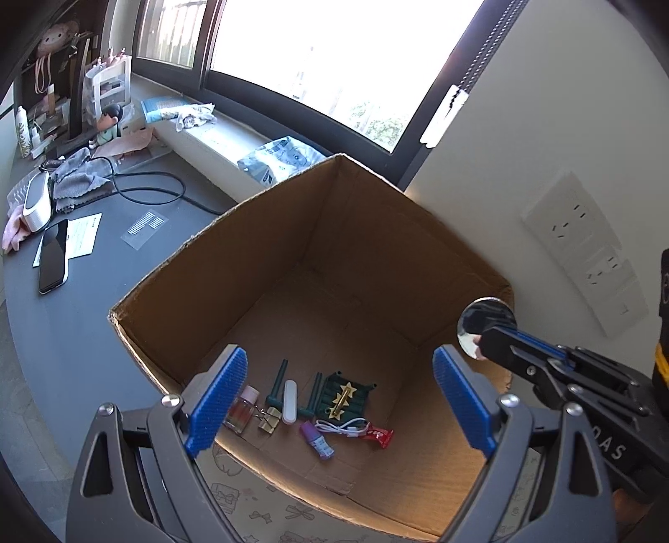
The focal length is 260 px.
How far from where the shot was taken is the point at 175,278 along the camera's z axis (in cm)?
15.8

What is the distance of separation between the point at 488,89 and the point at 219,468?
52.0cm

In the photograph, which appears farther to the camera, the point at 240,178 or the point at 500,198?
the point at 240,178

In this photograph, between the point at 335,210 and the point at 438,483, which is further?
the point at 335,210

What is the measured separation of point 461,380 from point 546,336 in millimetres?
322

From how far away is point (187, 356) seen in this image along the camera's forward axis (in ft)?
0.797

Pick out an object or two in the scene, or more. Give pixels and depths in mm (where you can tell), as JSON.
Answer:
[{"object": "grey cloth", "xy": [77, 175]}, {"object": "open cardboard box", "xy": [234, 259], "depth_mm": 228}, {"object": "black cable", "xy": [151, 183]}, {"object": "white case", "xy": [290, 402], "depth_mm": 288}, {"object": "small glass bottle", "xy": [241, 411]}, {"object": "mirror", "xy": [484, 326]}]

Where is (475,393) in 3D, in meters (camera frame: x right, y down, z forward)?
(0.047, 0.041, 0.073)

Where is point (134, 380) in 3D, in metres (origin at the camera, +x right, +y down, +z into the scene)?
(-0.275, 0.140, 0.243)

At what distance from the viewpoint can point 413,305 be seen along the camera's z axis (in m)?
0.369

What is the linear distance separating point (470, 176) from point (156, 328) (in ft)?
1.076

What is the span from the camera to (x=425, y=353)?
38.0cm

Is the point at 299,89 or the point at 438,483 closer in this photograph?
the point at 438,483

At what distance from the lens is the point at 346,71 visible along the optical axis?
386 millimetres

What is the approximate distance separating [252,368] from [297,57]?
609 millimetres

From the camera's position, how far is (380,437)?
0.291m

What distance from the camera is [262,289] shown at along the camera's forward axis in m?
0.355

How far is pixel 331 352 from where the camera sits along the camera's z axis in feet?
1.185
